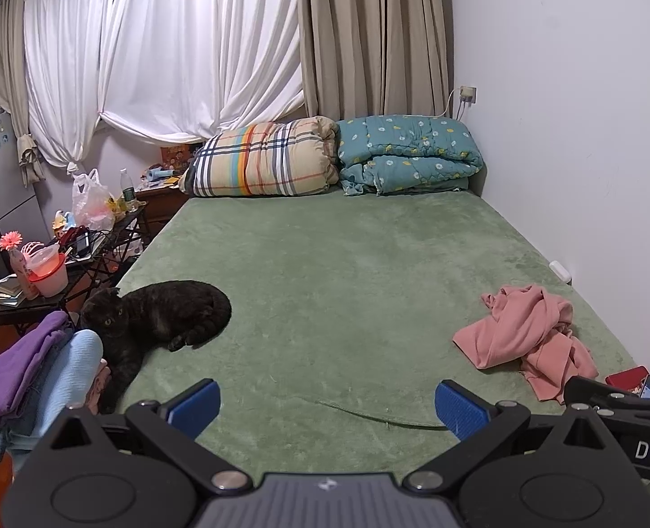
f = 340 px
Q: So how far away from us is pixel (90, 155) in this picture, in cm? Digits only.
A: 190.5
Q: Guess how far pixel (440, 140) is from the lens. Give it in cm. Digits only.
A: 146.1
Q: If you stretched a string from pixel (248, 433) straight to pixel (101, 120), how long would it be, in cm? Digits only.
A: 230.5
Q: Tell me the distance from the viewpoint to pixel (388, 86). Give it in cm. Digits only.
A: 169.2
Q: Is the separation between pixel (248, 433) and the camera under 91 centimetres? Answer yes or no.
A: yes
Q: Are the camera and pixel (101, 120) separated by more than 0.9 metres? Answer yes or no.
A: yes
